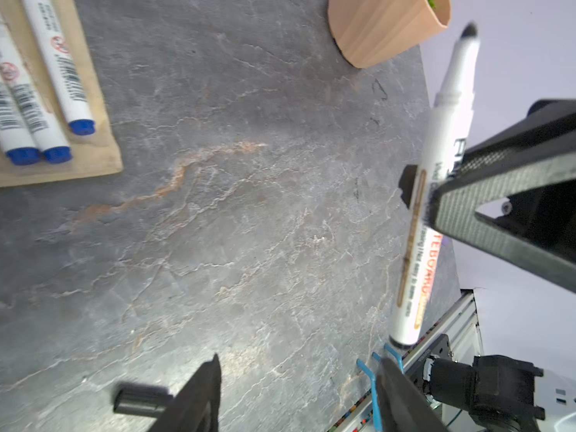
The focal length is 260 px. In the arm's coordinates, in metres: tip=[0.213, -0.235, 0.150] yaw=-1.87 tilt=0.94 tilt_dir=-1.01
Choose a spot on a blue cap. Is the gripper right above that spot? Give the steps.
Blue cap: at (23, 157)
Where the gripper would land: (168, 330)
Offset right in the image ≈ -0.088 m
Offset up in the image ≈ 0.095 m
Image right, in the arm's axes = (cos(yaw), sin(yaw)) = (cos(-1.87), sin(-1.87)) = (-0.295, -0.956)
Image up, in the arm's axes = (-sin(yaw), cos(yaw)) = (0.956, -0.295)
Move = offset right × image right + offset up × image up = -0.088 × (-0.295, -0.956) + 0.095 × (0.956, -0.295) = (0.117, 0.056) m
Target = tip + move = (0.213, -0.235) + (0.117, 0.056) = (0.330, -0.179) m
Length of the move = √(0.117² + 0.056²) = 0.130 m
Lined up (within 0.02 m)? 0.130 ≥ 0.02, so no
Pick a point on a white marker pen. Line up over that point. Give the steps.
White marker pen: at (60, 73)
Where the gripper would land: (168, 330)
Offset right in the image ≈ -0.080 m
Offset up in the image ≈ 0.146 m
Image right, in the arm's axes = (cos(yaw), sin(yaw)) = (cos(-1.87), sin(-1.87)) = (-0.295, -0.956)
Image up, in the arm's axes = (-sin(yaw), cos(yaw)) = (0.956, -0.295)
Move = offset right × image right + offset up × image up = -0.080 × (-0.295, -0.956) + 0.146 × (0.956, -0.295) = (0.163, 0.033) m
Target = tip + move = (0.213, -0.235) + (0.163, 0.033) = (0.376, -0.202) m
Length of the move = √(0.163² + 0.033²) = 0.166 m
Lined up before the move (within 0.02 m)? 0.166 ≥ 0.02, so no
